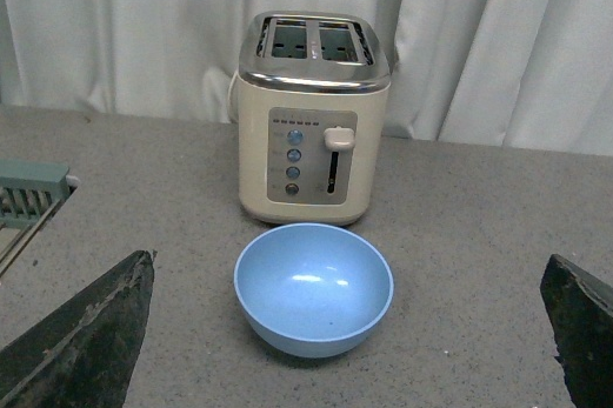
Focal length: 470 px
[INFO] the blue bowl @ x=312, y=287 distance from fingertips: 0.364 meters
